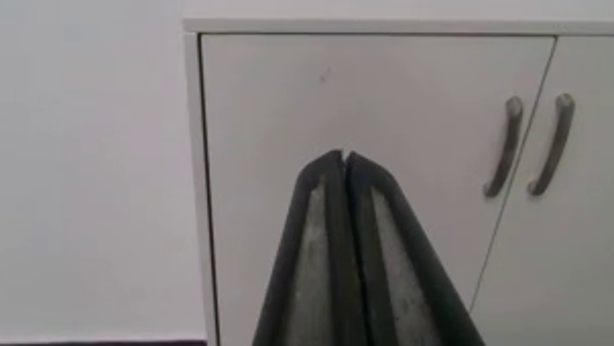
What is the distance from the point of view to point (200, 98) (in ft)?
1.605

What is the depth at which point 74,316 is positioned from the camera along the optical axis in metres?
1.095

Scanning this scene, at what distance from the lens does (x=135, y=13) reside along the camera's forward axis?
0.777 metres

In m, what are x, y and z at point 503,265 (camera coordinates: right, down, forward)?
(0.191, 0.091, 0.658)

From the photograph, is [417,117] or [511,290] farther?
[511,290]

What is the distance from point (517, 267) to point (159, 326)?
675 mm

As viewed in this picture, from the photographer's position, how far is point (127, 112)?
2.812 feet

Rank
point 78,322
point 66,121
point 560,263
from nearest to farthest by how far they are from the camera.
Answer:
point 560,263 → point 66,121 → point 78,322

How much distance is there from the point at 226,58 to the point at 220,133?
0.064 metres

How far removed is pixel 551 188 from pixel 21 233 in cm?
74.0

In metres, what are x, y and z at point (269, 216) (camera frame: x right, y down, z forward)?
(-0.033, 0.038, 0.578)

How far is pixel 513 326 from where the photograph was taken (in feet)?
2.366

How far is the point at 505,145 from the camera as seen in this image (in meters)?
0.557

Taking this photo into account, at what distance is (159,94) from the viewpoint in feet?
2.767

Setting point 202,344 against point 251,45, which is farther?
point 202,344

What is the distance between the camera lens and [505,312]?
2.309ft

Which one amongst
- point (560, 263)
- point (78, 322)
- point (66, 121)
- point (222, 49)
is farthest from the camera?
point (78, 322)

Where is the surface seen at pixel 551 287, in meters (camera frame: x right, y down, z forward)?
(0.249, 0.118, 0.685)

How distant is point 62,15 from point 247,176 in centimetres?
37.3

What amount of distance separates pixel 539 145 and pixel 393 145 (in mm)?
126

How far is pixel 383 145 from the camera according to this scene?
547mm

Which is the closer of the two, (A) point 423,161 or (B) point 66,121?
(A) point 423,161

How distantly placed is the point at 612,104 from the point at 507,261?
0.184 m
